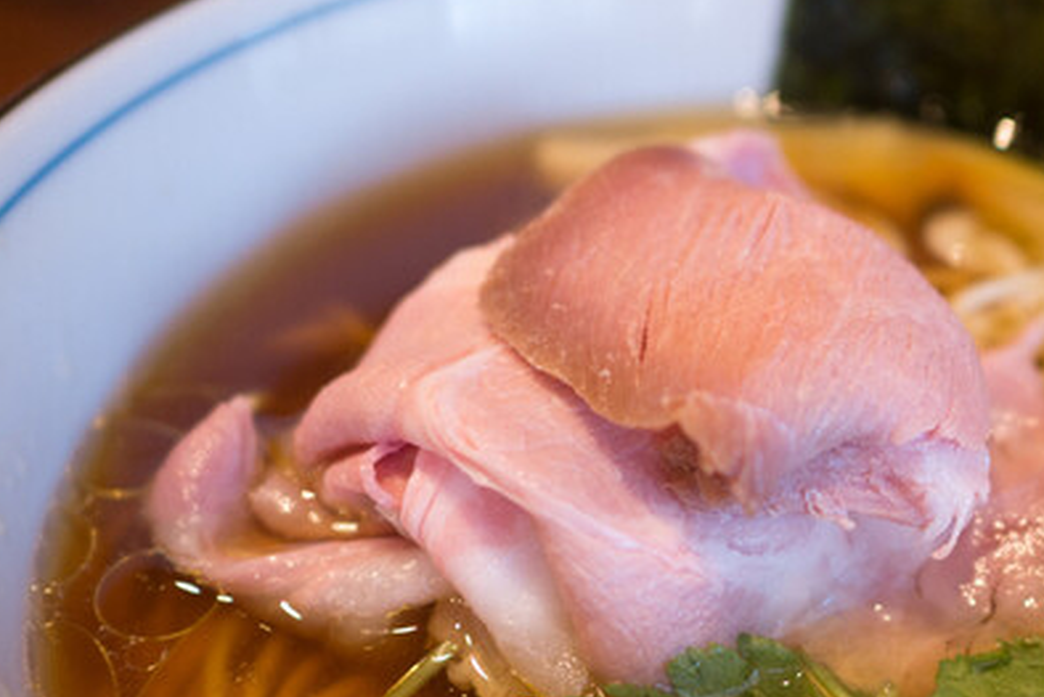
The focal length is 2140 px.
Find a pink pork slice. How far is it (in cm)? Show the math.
Location: (621, 470)
Edges: (160, 534), (979, 382)
Size in the image = sqrt((979 - 160)^2 + (534 - 382)^2) = 833 px
Actual size: about 9.6 cm
Distance from the camera = focal length * actual size / size in the image = 2140 * 9.6 / 833 = 24.7 cm
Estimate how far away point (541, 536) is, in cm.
24.2
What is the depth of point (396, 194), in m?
0.329
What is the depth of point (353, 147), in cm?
32.3
